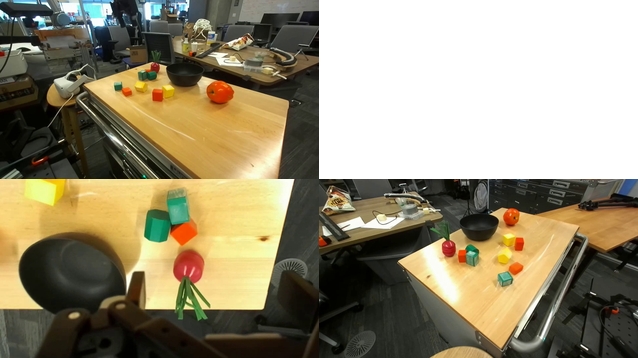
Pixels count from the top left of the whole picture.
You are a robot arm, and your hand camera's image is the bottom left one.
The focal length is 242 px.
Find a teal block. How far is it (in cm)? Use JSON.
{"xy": [178, 207], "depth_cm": 35.2}
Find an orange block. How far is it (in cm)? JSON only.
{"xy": [184, 231], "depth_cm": 38.6}
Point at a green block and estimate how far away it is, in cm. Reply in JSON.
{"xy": [158, 226], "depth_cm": 37.9}
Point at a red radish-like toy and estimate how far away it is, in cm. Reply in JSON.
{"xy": [188, 265], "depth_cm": 40.9}
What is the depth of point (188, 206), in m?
0.37
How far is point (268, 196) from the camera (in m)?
0.37
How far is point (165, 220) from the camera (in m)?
0.38
